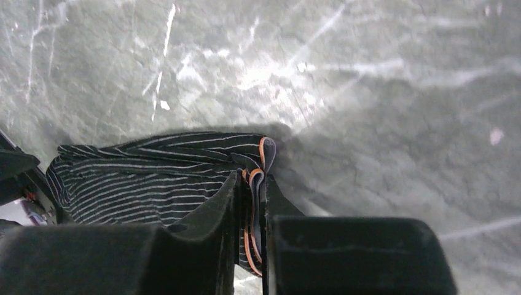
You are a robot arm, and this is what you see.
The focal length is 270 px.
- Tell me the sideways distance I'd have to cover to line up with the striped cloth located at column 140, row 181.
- 9.9 cm to the left or so.
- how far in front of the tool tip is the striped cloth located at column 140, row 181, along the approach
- 3.9 cm along the approach axis.
